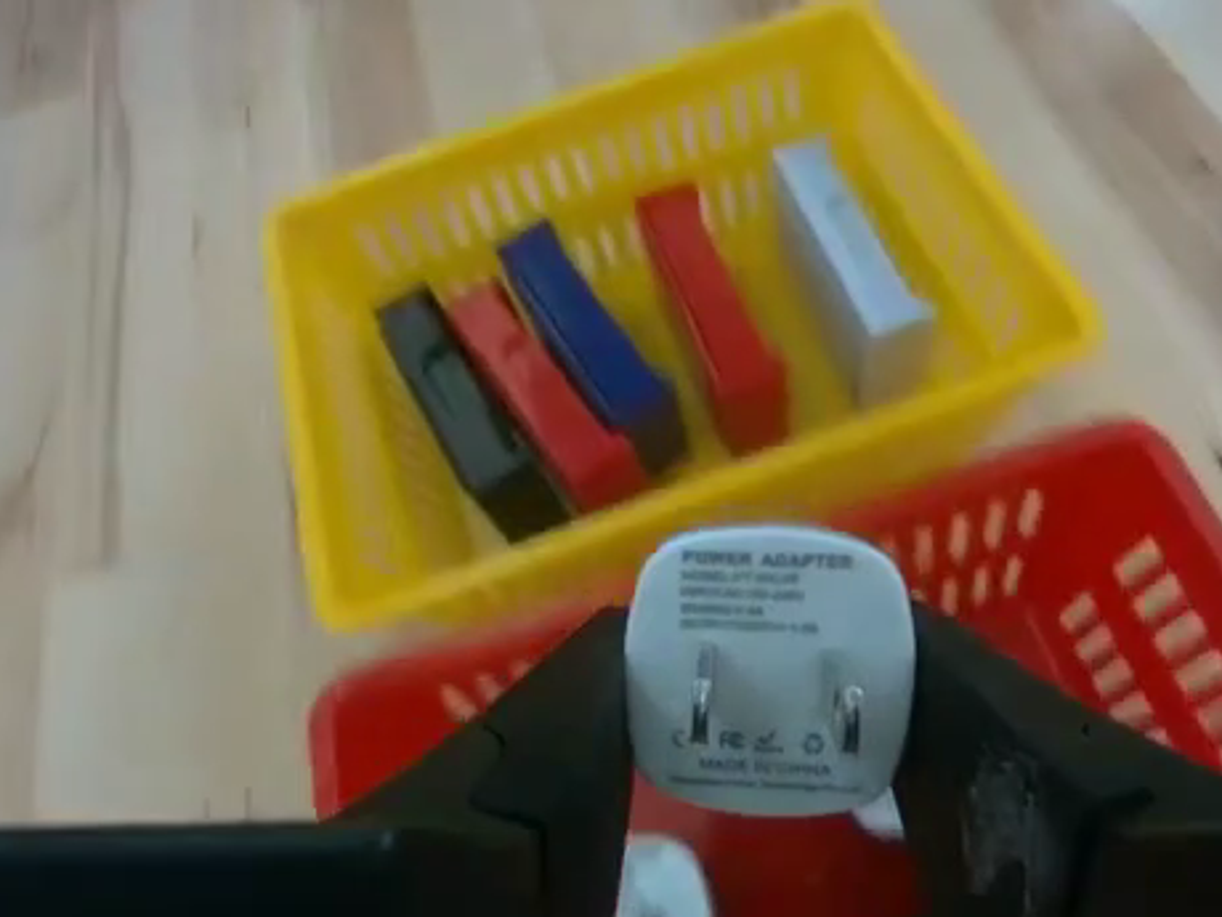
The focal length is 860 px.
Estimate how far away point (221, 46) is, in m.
0.332
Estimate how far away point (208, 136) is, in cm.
30.9
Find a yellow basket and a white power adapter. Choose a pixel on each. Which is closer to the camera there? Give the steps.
Yellow basket: pixel (811, 75), depth ≈ 21.3 cm
White power adapter: pixel (769, 639), depth ≈ 8.8 cm
Comparison: 8.8 < 21.3
Closer to the camera: white power adapter
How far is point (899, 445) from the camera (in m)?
0.158
